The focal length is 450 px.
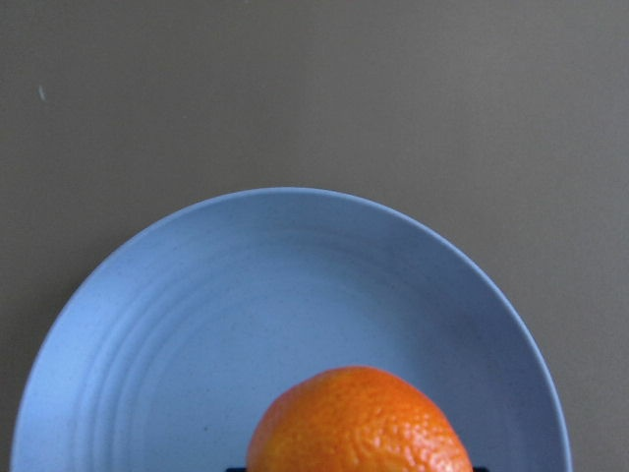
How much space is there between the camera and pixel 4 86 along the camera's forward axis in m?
0.26

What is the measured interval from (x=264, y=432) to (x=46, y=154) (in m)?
0.21

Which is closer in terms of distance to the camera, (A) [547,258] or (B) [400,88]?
(A) [547,258]

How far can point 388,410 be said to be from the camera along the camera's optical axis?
0.12 m

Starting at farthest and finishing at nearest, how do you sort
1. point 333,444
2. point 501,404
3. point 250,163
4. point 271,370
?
point 250,163 > point 271,370 > point 501,404 > point 333,444

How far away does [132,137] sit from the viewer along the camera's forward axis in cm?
25.0

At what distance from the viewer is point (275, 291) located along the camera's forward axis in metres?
0.22

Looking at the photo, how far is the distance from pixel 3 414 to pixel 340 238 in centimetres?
19.0

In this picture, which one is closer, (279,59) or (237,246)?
(237,246)

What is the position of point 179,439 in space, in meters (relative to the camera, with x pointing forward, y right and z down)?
(0.213, -0.064, 0.096)

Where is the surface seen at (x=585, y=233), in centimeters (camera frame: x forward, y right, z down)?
(22.2, 13.2, -0.1)

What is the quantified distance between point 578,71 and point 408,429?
21.6 centimetres

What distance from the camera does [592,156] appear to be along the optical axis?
0.23 m

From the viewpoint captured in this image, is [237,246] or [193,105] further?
[193,105]

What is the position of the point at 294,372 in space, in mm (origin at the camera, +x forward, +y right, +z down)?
(215, -10, 65)

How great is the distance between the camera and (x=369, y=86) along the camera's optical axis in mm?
246

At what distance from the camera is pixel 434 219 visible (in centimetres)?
22.8

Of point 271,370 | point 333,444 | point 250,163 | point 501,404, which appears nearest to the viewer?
point 333,444

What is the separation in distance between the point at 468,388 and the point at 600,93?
166 millimetres

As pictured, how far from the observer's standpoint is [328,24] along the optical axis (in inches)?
10.04

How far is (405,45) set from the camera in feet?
0.82

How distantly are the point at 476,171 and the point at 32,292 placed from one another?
0.24 meters

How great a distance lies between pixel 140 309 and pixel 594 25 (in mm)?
277
